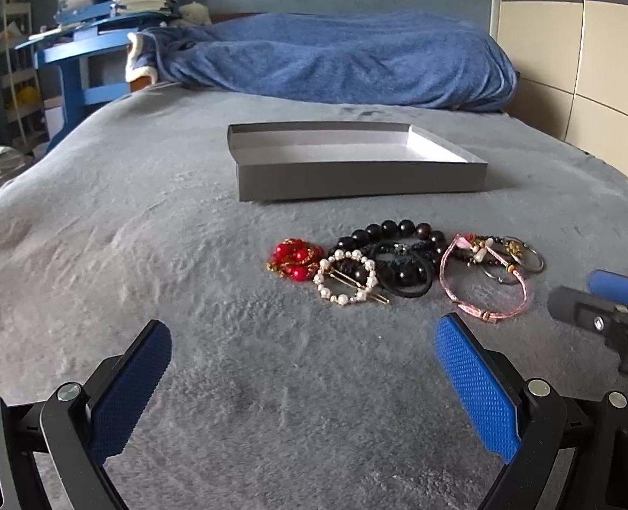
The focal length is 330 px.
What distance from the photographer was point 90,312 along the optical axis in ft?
0.555

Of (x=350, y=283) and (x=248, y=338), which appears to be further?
(x=350, y=283)

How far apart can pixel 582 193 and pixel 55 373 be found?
67.5 cm

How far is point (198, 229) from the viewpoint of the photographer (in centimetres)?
25.9

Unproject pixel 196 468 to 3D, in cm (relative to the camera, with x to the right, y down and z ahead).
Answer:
(-4.6, 8.7, 10.6)

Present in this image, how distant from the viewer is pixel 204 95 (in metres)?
0.869

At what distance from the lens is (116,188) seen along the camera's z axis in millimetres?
315

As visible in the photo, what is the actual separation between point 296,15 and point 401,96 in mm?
604

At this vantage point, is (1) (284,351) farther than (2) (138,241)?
No

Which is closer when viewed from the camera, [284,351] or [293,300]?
[284,351]

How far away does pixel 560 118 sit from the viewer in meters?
1.225

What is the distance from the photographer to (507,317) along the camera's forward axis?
0.610ft

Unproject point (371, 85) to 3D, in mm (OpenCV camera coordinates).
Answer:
(191, -550, 957)

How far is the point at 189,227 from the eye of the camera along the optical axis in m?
0.262

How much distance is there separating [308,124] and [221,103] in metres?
0.441

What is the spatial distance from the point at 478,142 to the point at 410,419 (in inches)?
25.53

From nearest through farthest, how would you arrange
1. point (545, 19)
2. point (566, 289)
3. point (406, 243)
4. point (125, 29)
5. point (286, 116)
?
point (566, 289)
point (406, 243)
point (286, 116)
point (125, 29)
point (545, 19)

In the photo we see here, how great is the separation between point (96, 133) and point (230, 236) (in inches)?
18.10

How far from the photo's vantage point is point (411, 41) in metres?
0.974

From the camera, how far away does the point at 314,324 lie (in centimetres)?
18.3

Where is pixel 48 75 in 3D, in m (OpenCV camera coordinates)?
(-1.668, -1.083, 1.311)

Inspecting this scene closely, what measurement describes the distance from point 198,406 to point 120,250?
0.157m

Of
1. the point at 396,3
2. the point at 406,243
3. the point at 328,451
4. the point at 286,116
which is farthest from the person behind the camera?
the point at 396,3
